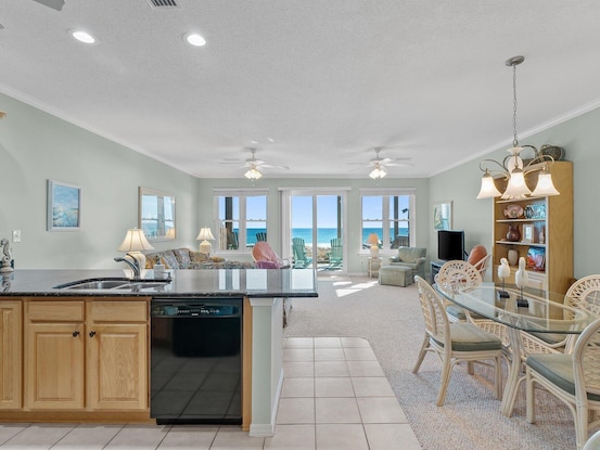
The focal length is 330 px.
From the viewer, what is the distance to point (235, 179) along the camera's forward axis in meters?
8.53

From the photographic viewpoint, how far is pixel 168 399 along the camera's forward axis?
7.17 feet

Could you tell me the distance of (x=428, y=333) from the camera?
8.98 ft

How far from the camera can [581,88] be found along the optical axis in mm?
3010

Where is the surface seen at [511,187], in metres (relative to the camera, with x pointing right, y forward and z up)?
(1.78, 2.68, 0.32)

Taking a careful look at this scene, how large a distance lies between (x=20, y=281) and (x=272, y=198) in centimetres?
619

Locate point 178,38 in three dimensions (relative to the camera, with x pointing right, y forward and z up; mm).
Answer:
(-846, 2330, 1305)

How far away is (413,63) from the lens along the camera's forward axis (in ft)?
8.53

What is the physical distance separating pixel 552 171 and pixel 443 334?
2576 mm

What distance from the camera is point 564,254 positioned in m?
3.62

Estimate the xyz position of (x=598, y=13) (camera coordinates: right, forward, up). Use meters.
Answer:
(1.84, 1.94, 1.30)

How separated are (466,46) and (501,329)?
8.21 ft

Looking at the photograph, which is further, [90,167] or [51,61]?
[90,167]

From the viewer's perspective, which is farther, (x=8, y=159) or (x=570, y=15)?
(x=8, y=159)

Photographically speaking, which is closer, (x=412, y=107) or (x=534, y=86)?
(x=534, y=86)

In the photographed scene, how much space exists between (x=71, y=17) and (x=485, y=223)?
19.5ft

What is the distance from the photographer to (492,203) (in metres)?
5.00

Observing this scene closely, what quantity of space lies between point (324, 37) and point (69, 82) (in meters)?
2.41

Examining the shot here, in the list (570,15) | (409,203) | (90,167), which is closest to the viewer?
(570,15)

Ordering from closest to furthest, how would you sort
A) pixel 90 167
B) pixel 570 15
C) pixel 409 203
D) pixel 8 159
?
pixel 570 15 → pixel 8 159 → pixel 90 167 → pixel 409 203

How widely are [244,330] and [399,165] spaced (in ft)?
17.0

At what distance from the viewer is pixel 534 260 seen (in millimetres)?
4045

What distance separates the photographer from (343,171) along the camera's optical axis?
7.66 meters
